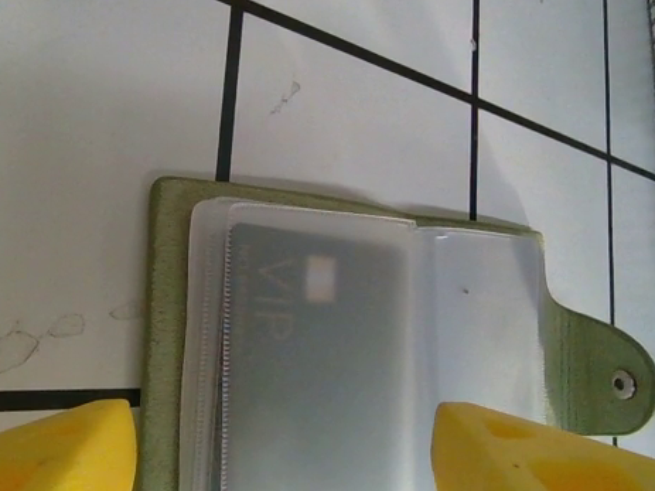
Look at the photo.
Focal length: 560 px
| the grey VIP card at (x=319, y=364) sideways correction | 0.009 m right |
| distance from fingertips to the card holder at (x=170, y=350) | 0.039 m |
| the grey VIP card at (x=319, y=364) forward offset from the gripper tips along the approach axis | 0.038 m |
